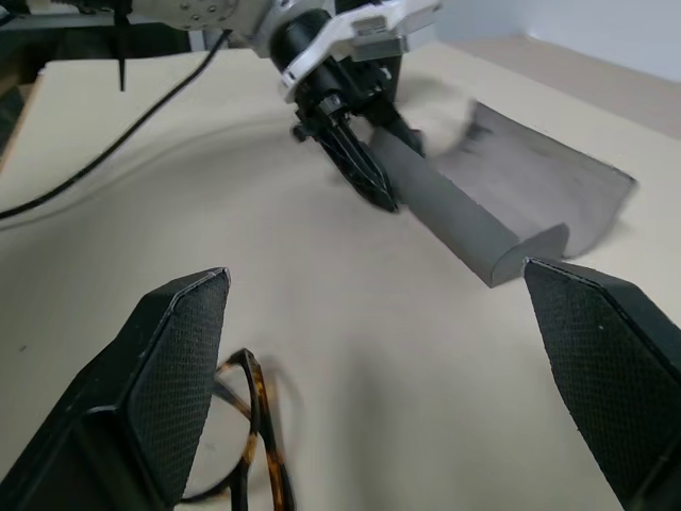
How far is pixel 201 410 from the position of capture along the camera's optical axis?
8.0 cm

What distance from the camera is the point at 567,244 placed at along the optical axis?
267 millimetres

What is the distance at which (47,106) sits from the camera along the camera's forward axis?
1.418 ft

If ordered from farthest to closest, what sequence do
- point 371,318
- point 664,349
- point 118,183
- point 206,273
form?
point 118,183 → point 371,318 → point 206,273 → point 664,349

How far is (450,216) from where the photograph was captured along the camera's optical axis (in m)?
0.260

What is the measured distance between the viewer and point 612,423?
0.229 feet

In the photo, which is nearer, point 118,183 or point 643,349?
point 643,349

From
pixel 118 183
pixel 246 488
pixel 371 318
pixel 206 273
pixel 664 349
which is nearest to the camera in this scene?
pixel 664 349

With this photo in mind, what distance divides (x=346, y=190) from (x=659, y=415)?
267 mm

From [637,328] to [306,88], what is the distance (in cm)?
25.9

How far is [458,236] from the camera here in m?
0.255

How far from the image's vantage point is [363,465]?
6.25 inches

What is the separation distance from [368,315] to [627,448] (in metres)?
0.155

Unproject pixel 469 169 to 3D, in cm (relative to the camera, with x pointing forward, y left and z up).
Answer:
(34.0, -10.8, 6.8)

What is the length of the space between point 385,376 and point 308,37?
0.738 feet

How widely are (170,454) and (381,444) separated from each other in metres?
0.117

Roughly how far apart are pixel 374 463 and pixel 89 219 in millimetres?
238

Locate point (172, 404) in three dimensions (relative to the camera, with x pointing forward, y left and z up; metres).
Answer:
(0.067, 0.026, -0.024)

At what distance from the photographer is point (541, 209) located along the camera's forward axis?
297mm

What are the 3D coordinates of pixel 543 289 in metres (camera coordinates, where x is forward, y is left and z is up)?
(0.093, -0.046, -0.008)

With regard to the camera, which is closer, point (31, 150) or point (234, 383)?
point (234, 383)

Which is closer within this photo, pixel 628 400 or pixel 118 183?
pixel 628 400

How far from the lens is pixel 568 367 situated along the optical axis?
8.3 centimetres
